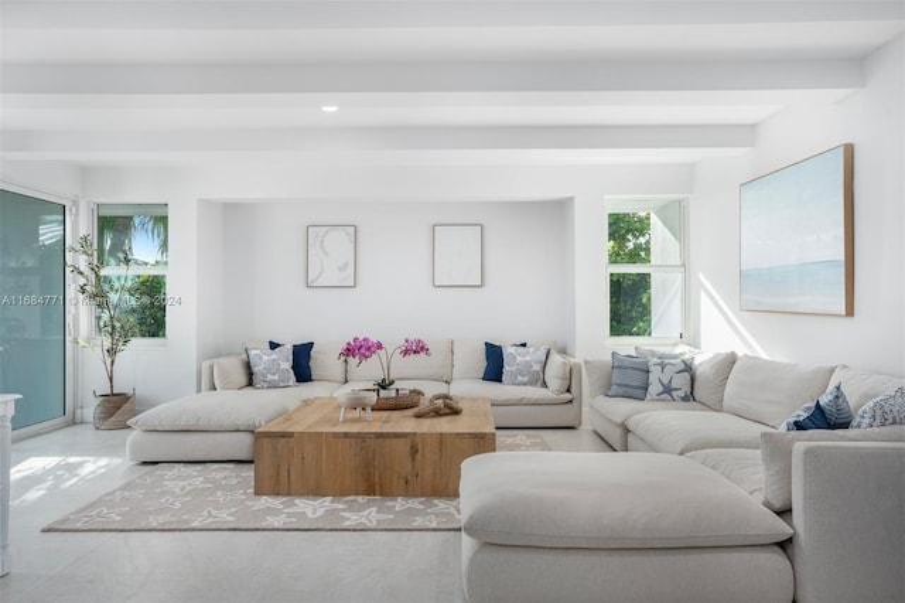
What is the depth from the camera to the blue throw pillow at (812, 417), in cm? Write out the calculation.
Opposite edges: (789, 425), (830, 424)
Real size across the view ≈ 18.0 cm
Apparent size = √((830 - 789)² + (425 - 424)²) = 41 px
Focal length ≈ 590 px
Depth = focal length · real size / apparent size = 590 · 18.0 / 41 = 259.0 cm
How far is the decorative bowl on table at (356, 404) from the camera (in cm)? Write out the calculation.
Opposite edges: (336, 397), (377, 397)
Real size across the view ≈ 27.0 cm
Apparent size = 377 - 336 = 41 px
Depth = focal length · real size / apparent size = 590 · 27.0 / 41 = 388.5 cm
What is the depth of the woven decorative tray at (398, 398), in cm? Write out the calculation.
Opposite edges: (375, 400), (423, 398)
Real size across the view ≈ 34.1 cm
Apparent size = √((423 - 375)² + (400 - 398)²) = 48 px
Depth = focal length · real size / apparent size = 590 · 34.1 / 48 = 419.1 cm
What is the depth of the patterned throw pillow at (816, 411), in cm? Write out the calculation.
Opposite edges: (781, 429), (842, 389)
Real size across the view ≈ 32.0 cm
Apparent size = √((842 - 781)² + (429 - 389)²) = 73 px
Depth = focal length · real size / apparent size = 590 · 32.0 / 73 = 258.6 cm
